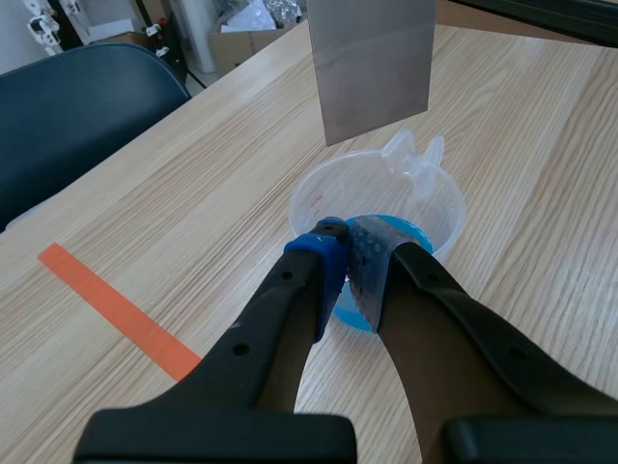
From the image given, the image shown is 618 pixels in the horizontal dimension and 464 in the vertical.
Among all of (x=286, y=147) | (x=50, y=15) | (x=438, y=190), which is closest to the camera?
(x=438, y=190)

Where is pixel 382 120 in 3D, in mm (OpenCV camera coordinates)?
(27, -46, 148)

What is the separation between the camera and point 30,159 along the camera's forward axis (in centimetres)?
44.6

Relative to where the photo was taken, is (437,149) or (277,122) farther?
(277,122)

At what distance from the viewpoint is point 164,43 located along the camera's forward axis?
1.83m

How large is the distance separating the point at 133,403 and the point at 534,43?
565mm

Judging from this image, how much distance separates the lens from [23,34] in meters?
1.45

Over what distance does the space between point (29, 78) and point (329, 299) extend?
0.51 metres

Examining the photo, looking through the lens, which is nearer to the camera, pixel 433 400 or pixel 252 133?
pixel 433 400

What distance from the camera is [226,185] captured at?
365 millimetres

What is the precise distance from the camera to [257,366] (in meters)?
0.06

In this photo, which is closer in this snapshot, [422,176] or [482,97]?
[422,176]

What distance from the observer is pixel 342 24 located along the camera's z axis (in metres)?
0.12

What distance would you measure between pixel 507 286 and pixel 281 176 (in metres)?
0.21

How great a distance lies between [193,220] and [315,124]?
16.9 centimetres

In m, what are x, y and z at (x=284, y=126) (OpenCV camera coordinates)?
(-0.031, -0.124, 0.417)

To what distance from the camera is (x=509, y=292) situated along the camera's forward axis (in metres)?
0.26

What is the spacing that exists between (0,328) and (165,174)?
190 millimetres

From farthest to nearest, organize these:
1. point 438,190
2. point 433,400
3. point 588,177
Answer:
point 588,177, point 438,190, point 433,400

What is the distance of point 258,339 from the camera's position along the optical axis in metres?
0.07

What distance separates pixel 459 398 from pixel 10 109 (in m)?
0.55

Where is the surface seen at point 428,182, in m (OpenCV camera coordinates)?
(0.070, -0.034, 0.229)

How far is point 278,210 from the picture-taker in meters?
0.33
